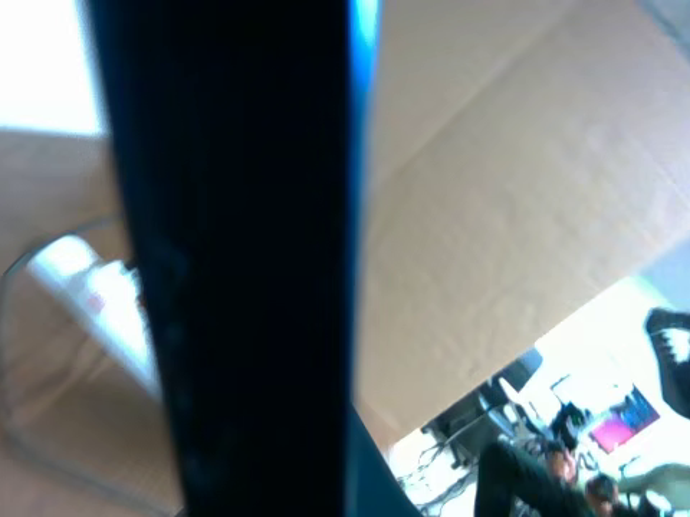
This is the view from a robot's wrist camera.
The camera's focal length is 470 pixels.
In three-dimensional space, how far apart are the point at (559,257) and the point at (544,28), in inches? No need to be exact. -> 15
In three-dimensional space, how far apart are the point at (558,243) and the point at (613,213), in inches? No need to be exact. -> 4
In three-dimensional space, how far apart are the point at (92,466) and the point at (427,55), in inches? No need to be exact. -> 30
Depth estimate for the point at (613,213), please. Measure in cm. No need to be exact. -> 81
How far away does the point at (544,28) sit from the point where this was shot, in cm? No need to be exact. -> 77
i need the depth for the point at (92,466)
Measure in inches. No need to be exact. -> 15
